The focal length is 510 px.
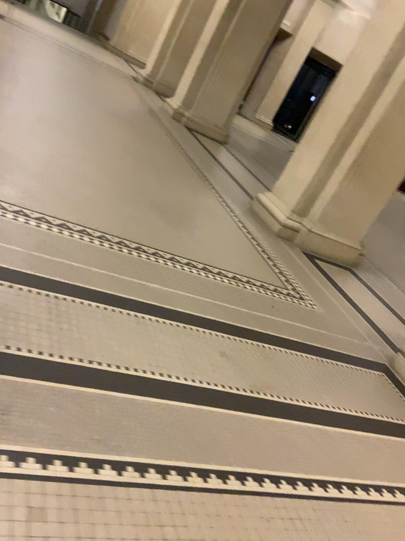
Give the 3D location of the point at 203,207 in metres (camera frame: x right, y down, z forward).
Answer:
(0.01, -0.59, 4.76)

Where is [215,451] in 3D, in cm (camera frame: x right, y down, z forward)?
(5, 69, 196)

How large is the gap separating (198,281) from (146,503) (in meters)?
1.80

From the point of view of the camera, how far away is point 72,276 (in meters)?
2.56

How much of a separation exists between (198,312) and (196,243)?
42.4 inches

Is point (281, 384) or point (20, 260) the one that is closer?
point (20, 260)

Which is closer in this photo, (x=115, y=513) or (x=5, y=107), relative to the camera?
(x=115, y=513)

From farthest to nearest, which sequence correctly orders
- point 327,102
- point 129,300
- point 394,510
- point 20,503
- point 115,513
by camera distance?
point 327,102 > point 129,300 > point 394,510 > point 115,513 > point 20,503

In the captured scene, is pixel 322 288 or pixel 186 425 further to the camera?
pixel 322 288

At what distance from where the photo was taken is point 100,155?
4658mm

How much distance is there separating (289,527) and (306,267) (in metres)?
3.05

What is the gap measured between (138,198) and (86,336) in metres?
2.12

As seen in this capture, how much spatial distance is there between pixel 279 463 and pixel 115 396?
2.36 feet

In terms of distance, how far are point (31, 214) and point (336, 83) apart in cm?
331

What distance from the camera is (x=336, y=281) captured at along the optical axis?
4.72m

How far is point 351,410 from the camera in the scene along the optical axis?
2.73m

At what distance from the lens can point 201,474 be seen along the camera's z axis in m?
1.83

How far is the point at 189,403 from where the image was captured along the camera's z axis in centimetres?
216

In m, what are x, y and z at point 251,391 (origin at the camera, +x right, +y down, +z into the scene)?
(0.23, 0.58, 2.46)

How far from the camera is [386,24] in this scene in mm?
4521

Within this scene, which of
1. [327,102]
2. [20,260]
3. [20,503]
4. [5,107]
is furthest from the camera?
[327,102]

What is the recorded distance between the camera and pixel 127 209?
3757 mm

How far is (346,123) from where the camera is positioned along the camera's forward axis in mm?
4831
